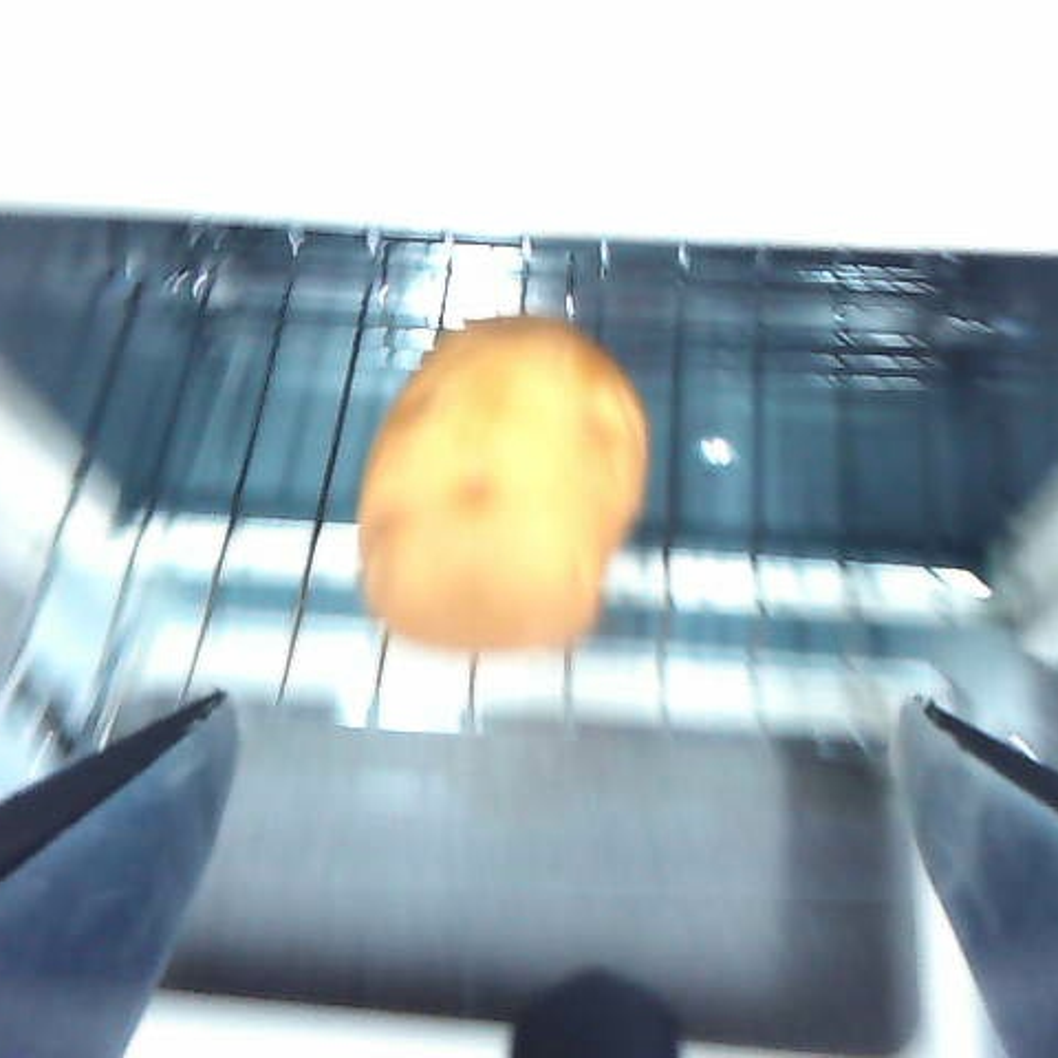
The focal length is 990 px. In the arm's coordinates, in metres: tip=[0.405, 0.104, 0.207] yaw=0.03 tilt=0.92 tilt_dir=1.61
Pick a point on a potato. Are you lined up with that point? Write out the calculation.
Potato: pixel (501, 483)
Going straight down, the gripper lands at: (579, 969)
Error right in the image ≈ -0.018 m
Error up in the image ≈ 0.075 m
Image right, in the arm's axes = (cos(yaw), sin(yaw)) = (cos(0.03), sin(0.03)) = (1.000, 0.030)
Image up, in the arm's axes = (-sin(yaw), cos(yaw)) = (-0.030, 1.000)
Move = error right · image right + error up · image up = -0.018 · (1.000, 0.030) + 0.075 · (-0.030, 1.000) = (-0.020, 0.074) m
New position = tip + move = (0.405, 0.104) + (-0.020, 0.074) = (0.385, 0.178) m
Length of the move = √((-0.020)² + 0.074²) = 0.077 m
Lined up (within 0.02 m)? 0.077 ≥ 0.02, so no
